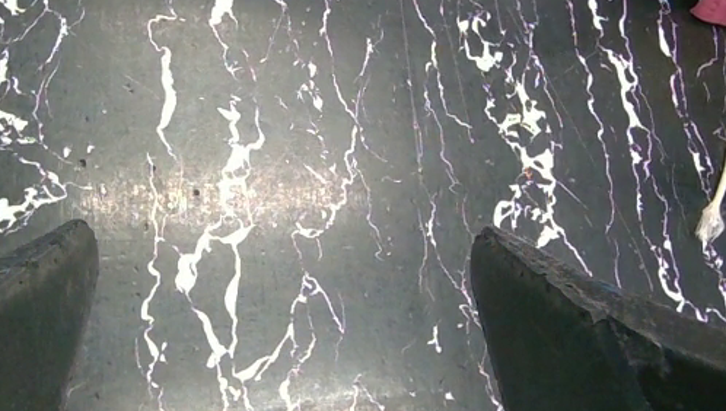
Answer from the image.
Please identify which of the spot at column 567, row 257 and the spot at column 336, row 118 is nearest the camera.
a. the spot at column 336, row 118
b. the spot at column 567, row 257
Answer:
a
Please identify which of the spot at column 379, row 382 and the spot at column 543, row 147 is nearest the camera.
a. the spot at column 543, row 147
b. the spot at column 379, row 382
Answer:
b
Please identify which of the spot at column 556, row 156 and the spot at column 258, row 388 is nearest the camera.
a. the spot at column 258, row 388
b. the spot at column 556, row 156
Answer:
a
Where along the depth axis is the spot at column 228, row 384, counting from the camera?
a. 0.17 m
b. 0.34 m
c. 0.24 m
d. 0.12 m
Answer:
b
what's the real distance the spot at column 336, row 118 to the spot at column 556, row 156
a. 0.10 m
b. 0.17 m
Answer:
b
